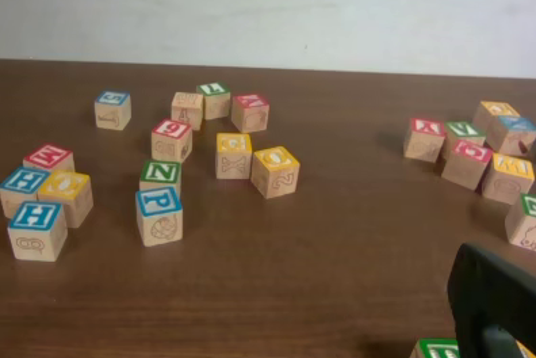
Would you say the blue-faced cube at column 35, row 227 is wider than 2 centimetres?

yes

Report the depth value at the blue-faced cube at column 35, row 227. (in cm) Answer in a sentence.

By my estimate, the blue-faced cube at column 35, row 227 is 29.9 centimetres from the camera.

